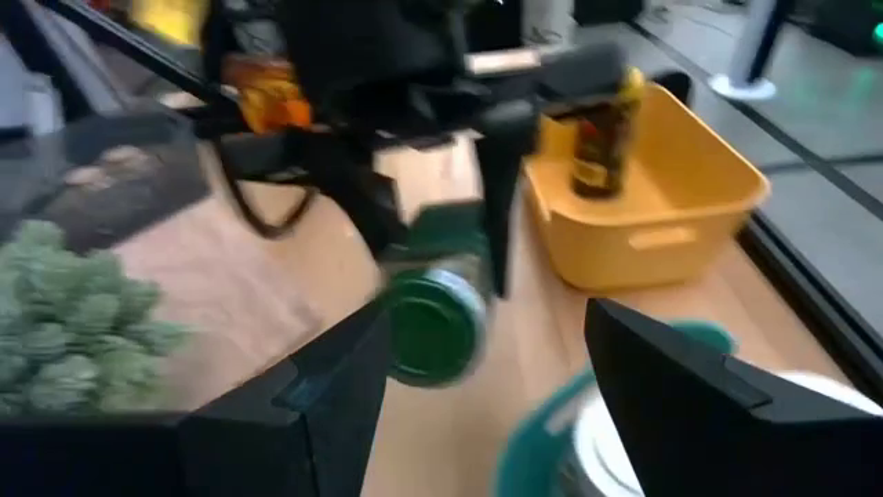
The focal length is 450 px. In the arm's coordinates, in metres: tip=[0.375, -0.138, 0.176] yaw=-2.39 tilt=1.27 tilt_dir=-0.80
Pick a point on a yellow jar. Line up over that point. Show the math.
Yellow jar: at (603, 131)
Where the gripper would land: below the image
Gap right in the image ≈ 0.123 m
Gap up in the image ≈ 0.286 m
Image right, in the arm's axes = (cos(yaw), sin(yaw)) = (cos(-2.39), sin(-2.39)) = (-0.731, -0.683)
Image up, in the arm's axes = (-sin(yaw), cos(yaw)) = (0.683, -0.731)
Move = gap right · image right + gap up · image up = 0.123 · (-0.731, -0.683) + 0.286 · (0.683, -0.731) = (0.105, -0.293) m
Target = tip + move = (0.375, -0.138) + (0.105, -0.293) = (0.480, -0.431) m
Distance to move = √(0.105² + (-0.293)²) = 0.311 m
Lined up to begin with (within 0.02 m)? 0.311 ≥ 0.02, so no
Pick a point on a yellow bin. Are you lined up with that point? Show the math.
Yellow bin: at (649, 187)
Where the gripper would land: below the image
Gap right in the image ≈ 0.180 m
Gap up in the image ≈ 0.298 m
Image right, in the arm's axes = (cos(yaw), sin(yaw)) = (cos(-2.39), sin(-2.39)) = (-0.731, -0.683)
Image up, in the arm's axes = (-sin(yaw), cos(yaw)) = (0.683, -0.731)
Move = gap right · image right + gap up · image up = 0.180 · (-0.731, -0.683) + 0.298 · (0.683, -0.731) = (0.072, -0.341) m
Target = tip + move = (0.375, -0.138) + (0.072, -0.341) = (0.447, -0.479) m
Distance to move = √(0.072² + (-0.341)²) = 0.349 m
Lined up (within 0.02 m)? 0.349 ≥ 0.02, so no
